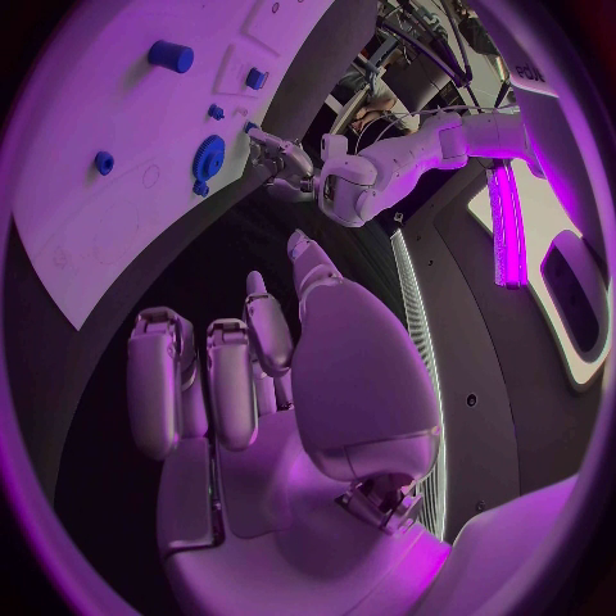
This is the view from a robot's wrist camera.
Prompt: How far is point [397, 225] beyond point [416, 326] as seen from the camera (m)? No need to be exact. Number only.
Response: 1.0

Prompt: Is point [445, 402] nearer than 2 m to the camera or not? Answer yes or no.
Response: Yes.

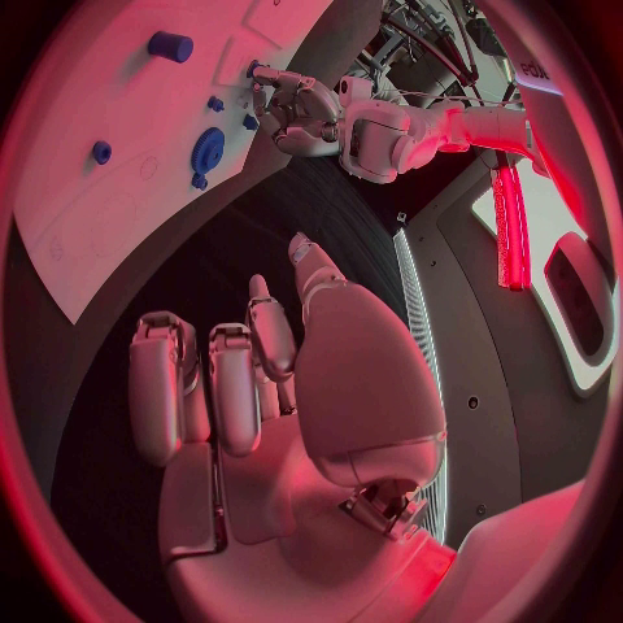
Prompt: Is point [166, 168] nearer than 0.32 m to the camera or not? Answer yes or no.
Response: Yes.

